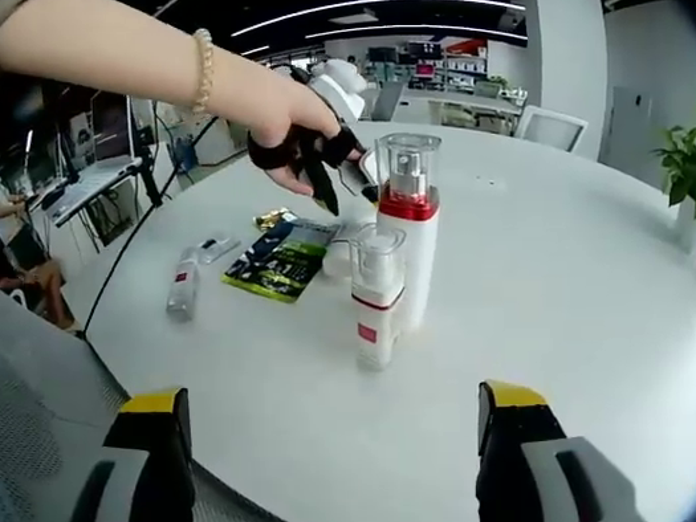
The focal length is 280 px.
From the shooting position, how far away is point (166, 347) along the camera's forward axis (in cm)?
24.1

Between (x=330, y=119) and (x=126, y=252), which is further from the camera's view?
(x=126, y=252)

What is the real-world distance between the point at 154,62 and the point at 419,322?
0.29 meters

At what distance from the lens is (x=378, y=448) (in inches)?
6.44

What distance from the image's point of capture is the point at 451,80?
12.827 feet

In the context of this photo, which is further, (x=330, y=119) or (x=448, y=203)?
(x=448, y=203)

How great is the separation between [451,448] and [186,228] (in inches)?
20.19

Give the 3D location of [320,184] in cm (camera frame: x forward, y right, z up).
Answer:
(29.7, -3.0, 8.4)

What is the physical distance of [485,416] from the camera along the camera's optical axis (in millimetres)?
83

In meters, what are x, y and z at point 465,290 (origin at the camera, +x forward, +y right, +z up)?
(0.278, 0.126, -0.031)

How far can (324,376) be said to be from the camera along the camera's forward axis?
215 millimetres

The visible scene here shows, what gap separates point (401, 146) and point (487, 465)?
16.6cm

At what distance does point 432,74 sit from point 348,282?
198.71 inches

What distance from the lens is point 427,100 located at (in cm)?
194.8

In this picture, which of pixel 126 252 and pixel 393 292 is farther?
pixel 126 252

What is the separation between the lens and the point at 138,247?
1.391 feet

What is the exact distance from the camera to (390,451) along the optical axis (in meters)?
0.16
